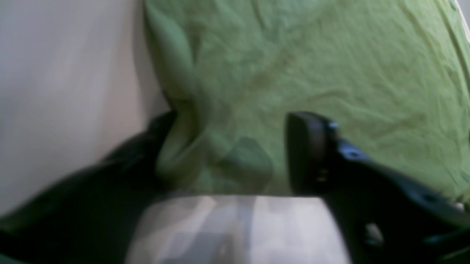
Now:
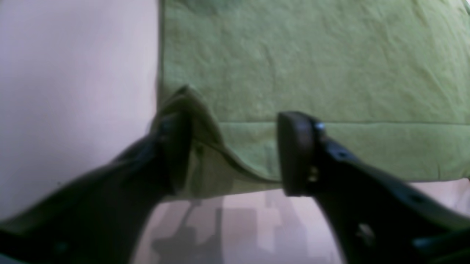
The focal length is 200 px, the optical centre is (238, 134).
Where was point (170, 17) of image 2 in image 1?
out of view
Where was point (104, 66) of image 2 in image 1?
out of view
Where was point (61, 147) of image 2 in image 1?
out of view
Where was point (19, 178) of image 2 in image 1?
out of view
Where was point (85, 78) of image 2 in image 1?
out of view
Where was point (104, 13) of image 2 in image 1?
out of view
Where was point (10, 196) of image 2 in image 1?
out of view
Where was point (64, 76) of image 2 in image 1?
out of view
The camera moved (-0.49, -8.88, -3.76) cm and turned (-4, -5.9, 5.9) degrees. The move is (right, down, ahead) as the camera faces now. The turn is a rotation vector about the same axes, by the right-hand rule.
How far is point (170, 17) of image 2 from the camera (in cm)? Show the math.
In image 1: out of view, so can't triangulate
Depth by eye ~ 17.5 cm
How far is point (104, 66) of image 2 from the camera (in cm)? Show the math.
In image 1: out of view, so can't triangulate
Depth by eye ~ 15.3 cm
